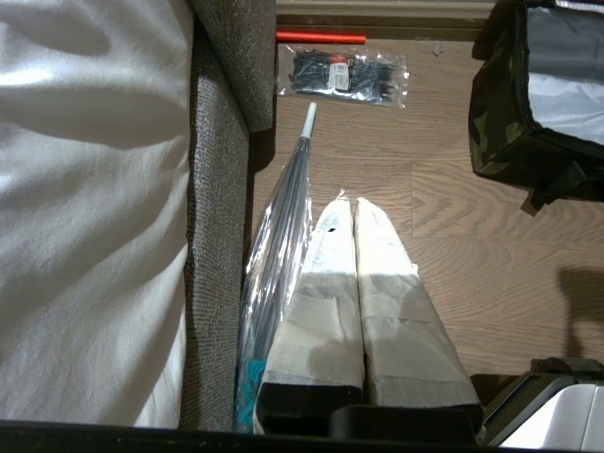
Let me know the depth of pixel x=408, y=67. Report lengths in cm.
I'd estimate 73.9 cm.
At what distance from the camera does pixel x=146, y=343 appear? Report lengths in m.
It's roughly 0.257 m from the lens.
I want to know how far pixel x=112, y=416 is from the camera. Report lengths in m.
Its depth is about 0.218 m.
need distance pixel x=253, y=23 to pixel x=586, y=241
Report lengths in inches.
roughly 24.0 in
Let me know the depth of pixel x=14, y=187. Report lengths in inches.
Estimated at 6.2 in.
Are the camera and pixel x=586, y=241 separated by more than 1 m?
no
